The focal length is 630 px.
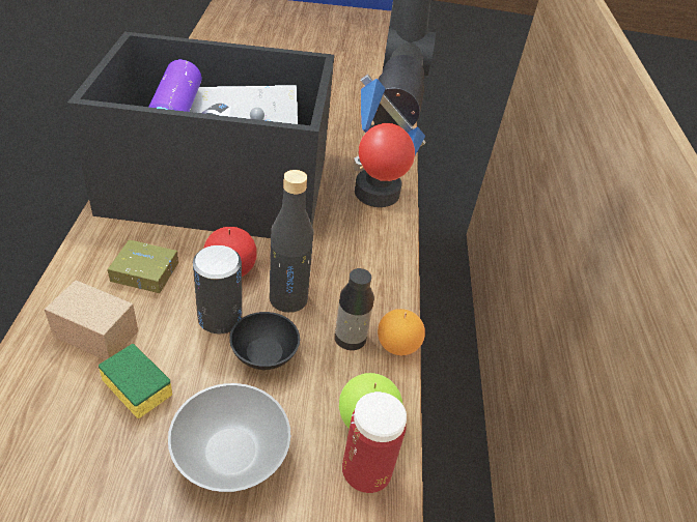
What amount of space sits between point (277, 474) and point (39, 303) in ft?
1.471

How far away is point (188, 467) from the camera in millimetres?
726

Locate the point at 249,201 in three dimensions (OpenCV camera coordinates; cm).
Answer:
(-16.2, -9.7, 101.6)

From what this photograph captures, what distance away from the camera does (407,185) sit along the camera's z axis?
1.219 metres

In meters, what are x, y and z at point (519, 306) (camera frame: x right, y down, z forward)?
(0.434, 0.115, 1.639)

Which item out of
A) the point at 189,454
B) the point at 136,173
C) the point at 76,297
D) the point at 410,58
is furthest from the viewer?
the point at 136,173

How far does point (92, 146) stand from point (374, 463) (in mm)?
648

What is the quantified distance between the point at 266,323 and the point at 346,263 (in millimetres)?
201

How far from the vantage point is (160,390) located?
31.18 inches

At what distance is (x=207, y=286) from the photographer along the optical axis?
83.2 centimetres

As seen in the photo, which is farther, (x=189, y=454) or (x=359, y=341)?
(x=359, y=341)

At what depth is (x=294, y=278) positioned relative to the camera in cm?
90.0

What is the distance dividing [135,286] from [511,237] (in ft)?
3.784

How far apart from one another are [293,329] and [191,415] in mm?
191

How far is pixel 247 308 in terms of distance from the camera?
94.7 cm

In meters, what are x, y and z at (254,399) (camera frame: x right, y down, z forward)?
(-0.120, 0.177, 0.795)

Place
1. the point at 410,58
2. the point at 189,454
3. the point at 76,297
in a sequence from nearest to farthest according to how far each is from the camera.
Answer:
the point at 189,454 < the point at 76,297 < the point at 410,58

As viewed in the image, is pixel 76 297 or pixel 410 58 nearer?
pixel 76 297

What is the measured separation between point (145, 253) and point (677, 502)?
82.2cm

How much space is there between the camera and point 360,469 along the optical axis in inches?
28.23

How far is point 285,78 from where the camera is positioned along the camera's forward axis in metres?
1.131

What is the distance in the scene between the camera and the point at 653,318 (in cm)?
96.5

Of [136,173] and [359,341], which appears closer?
[359,341]
